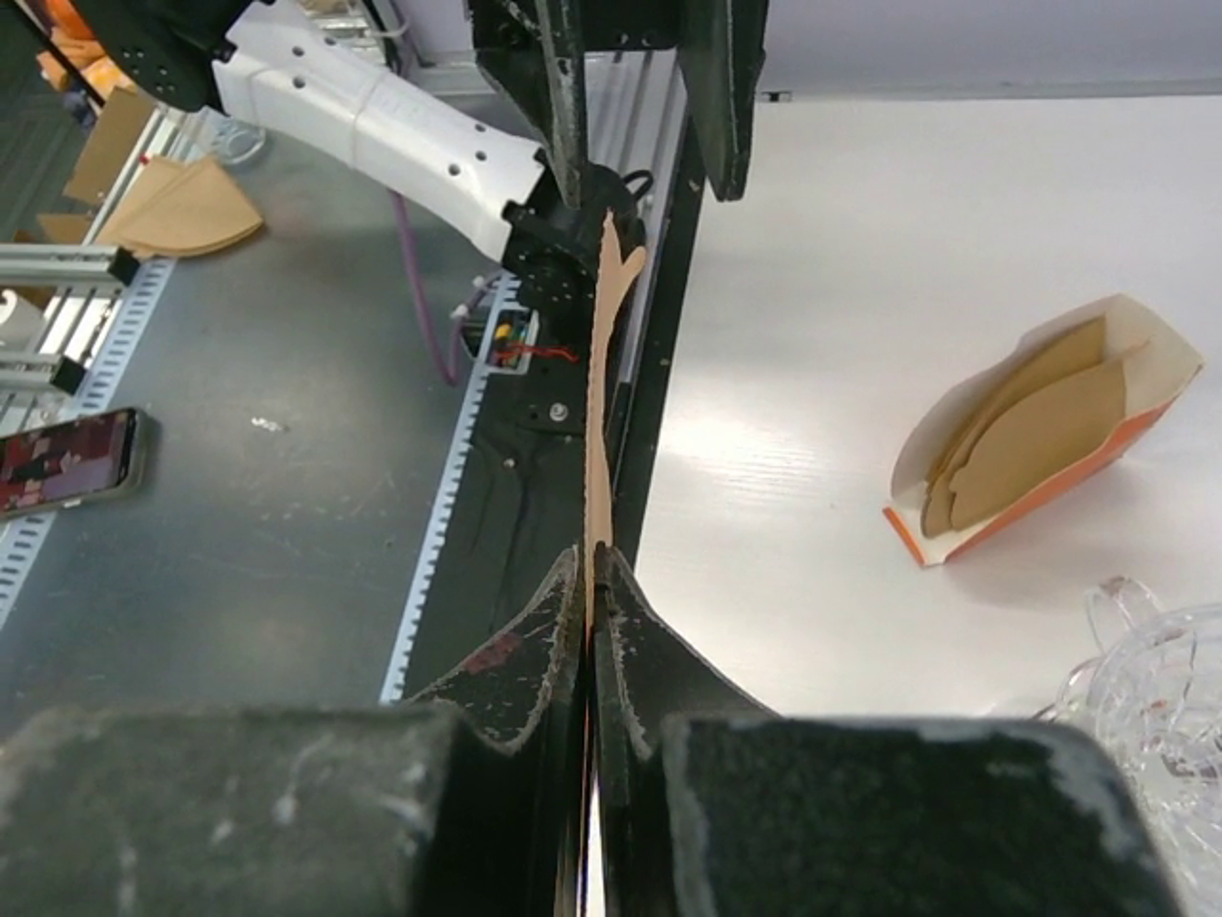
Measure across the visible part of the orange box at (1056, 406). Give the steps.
Real size ≈ 18.4 cm
Edges: (893, 525), (1167, 327)
Size in pixels = √((1167 - 893)² + (525 - 327)²) = 338 px
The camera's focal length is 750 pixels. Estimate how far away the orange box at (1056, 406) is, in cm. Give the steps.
Distance from the camera = focal length × real size / size in pixels = 750 × 18.4 / 338 = 40.8 cm
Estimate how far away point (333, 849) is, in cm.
3.0
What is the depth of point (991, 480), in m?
0.444
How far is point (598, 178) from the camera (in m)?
0.474
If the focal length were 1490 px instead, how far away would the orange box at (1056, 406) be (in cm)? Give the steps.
Distance from the camera = focal length × real size / size in pixels = 1490 × 18.4 / 338 = 81.1 cm
